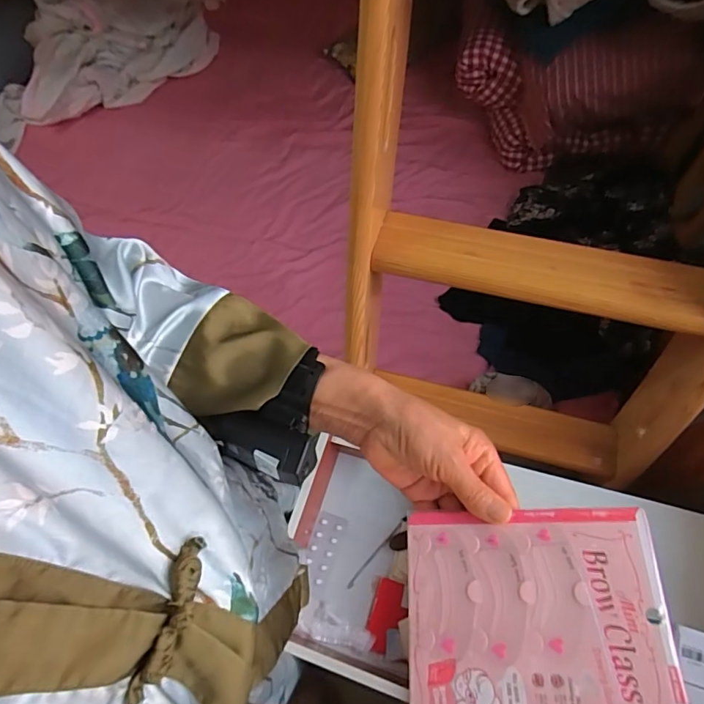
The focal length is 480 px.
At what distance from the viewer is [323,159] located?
117.1cm

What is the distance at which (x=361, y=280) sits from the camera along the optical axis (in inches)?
20.54

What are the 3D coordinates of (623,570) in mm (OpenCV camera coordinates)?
(173, 139, 301)

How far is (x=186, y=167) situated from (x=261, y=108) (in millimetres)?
253

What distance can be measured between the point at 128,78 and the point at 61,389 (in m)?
1.411

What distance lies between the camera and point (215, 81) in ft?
4.525

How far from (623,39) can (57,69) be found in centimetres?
129.6

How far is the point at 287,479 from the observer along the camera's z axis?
338 mm

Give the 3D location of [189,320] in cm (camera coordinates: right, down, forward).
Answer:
(-11.5, -2.2, 35.0)

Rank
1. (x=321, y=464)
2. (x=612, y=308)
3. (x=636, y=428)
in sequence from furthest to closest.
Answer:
(x=321, y=464) > (x=636, y=428) > (x=612, y=308)

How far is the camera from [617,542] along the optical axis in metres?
0.309

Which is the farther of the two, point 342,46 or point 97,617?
point 342,46

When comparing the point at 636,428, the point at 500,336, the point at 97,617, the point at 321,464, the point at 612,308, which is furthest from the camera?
the point at 500,336

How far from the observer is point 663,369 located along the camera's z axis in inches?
22.48

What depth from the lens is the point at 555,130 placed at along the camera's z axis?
1.015 meters

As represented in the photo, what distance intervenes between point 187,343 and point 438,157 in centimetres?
96.9

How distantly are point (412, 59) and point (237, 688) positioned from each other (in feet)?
4.493

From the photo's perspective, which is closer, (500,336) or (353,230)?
(353,230)

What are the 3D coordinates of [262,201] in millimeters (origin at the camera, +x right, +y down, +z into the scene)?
(-213, -362, 1174)

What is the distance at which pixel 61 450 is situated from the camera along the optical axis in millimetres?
222

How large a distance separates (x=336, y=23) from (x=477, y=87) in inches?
16.93

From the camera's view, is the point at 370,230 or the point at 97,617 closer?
the point at 97,617

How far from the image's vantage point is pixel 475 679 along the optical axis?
29.7cm
